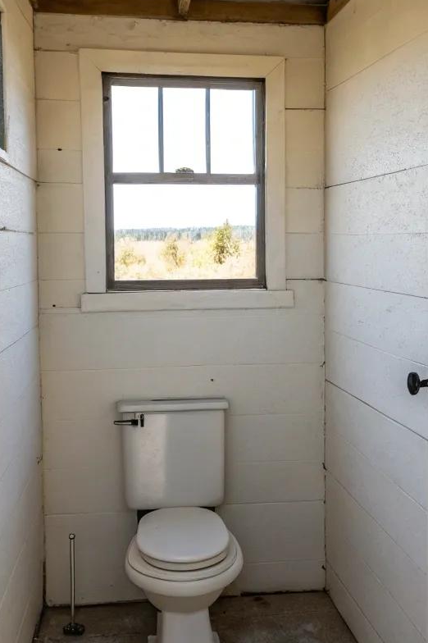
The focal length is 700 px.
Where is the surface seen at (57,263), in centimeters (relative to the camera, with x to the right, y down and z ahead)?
(-59, -22, 269)

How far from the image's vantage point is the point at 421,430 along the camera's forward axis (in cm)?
188

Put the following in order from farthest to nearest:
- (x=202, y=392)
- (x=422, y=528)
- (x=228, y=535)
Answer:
(x=202, y=392)
(x=228, y=535)
(x=422, y=528)

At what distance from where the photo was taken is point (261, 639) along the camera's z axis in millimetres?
2515

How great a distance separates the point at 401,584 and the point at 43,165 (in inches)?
74.9

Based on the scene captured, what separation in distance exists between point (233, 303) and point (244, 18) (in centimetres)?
110

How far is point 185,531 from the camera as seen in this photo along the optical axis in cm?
237

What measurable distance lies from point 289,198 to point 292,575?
1.53 meters

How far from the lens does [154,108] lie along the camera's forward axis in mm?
2741

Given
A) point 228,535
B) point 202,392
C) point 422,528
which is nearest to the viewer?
point 422,528

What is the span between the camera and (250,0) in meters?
2.69

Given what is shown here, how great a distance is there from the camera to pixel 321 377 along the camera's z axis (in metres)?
2.83

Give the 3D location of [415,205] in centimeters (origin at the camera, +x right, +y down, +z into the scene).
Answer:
(55, -32, 190)

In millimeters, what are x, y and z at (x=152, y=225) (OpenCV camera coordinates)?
(-240, -379, 2763)

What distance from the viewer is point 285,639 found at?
2513 mm

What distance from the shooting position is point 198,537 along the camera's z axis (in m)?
2.32

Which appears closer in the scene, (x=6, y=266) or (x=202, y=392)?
(x=6, y=266)

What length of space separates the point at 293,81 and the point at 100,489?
69.6 inches

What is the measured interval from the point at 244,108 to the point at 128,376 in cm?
116

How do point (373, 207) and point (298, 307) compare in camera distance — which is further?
point (298, 307)

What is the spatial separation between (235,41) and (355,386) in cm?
141

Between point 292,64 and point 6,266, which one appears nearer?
point 6,266

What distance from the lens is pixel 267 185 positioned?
108 inches
